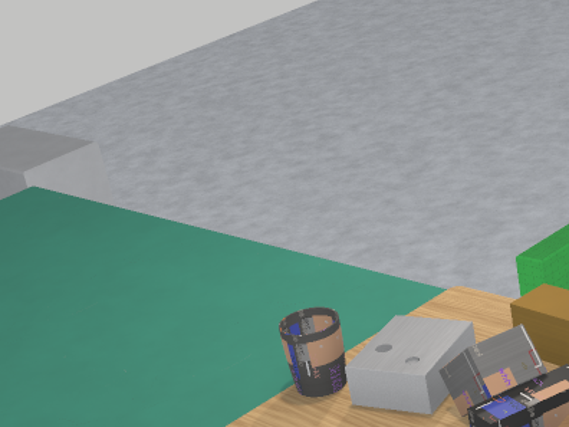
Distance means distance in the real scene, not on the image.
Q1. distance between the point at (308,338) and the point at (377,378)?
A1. approx. 0.074 m

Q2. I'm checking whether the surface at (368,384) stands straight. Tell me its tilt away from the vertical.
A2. approx. 0 deg

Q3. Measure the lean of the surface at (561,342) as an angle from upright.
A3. approx. 0 deg

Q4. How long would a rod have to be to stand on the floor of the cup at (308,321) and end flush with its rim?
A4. approx. 0.065 m

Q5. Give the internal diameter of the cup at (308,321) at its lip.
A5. approx. 0.053 m

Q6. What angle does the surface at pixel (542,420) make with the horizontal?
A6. approx. 90 deg

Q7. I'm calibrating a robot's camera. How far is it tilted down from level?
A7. approx. 20 deg

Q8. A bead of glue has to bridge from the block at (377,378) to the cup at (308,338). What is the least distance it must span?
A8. approx. 0.020 m

